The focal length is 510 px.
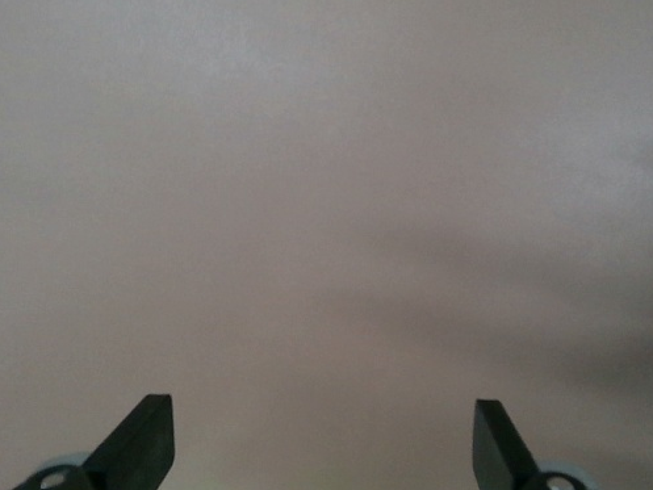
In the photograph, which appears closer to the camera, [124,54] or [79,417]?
[124,54]

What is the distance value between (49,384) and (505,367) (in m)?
0.573

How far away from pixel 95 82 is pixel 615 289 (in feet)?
2.156

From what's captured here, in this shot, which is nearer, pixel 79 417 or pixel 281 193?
pixel 281 193

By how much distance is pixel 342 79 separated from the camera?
566mm

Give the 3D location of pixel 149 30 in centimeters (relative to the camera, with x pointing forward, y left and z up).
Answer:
(56.5, 19.4, 23.6)

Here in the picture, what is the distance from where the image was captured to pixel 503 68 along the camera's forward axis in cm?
55.6

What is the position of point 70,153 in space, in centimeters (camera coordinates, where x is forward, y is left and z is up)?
(59.7, 29.3, 10.6)

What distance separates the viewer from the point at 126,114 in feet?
1.921

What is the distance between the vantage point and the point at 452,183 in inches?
23.03

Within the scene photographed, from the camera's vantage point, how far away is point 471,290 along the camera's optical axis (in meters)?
0.611

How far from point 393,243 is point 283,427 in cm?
27.7

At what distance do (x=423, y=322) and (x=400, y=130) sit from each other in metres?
0.233

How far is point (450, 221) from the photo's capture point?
594 millimetres

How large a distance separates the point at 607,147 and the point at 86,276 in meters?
0.635

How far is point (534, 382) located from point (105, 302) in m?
0.540

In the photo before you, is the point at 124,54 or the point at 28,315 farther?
the point at 28,315

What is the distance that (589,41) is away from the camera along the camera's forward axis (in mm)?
545

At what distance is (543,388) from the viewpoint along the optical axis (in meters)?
0.632

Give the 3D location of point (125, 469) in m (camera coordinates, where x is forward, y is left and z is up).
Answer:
(0.124, 0.048, -0.053)

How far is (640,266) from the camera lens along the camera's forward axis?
0.595 metres
